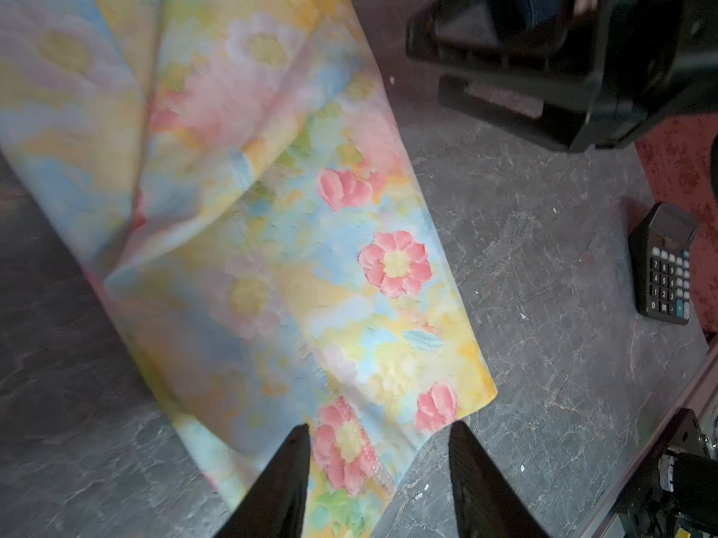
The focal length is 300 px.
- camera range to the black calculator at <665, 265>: 38.2 cm
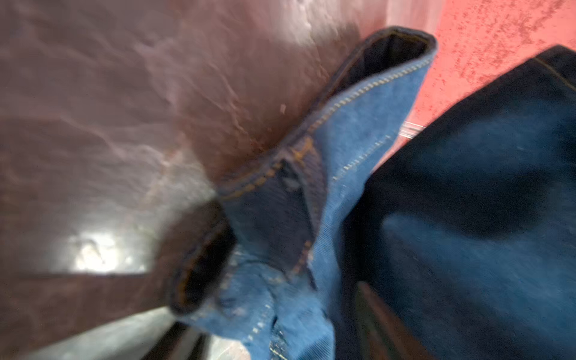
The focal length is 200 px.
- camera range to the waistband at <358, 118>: 9.3 cm
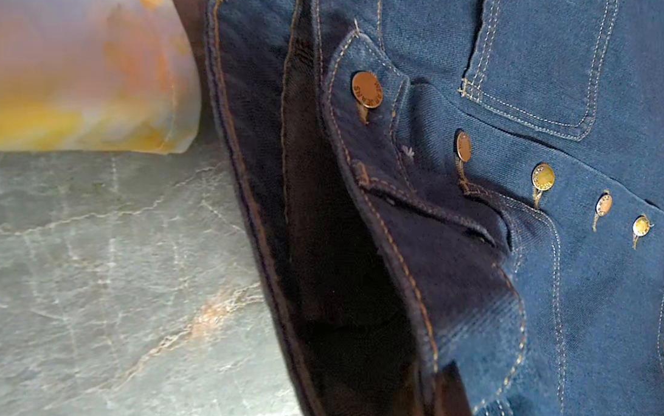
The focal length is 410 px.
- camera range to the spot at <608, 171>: 29.0 cm
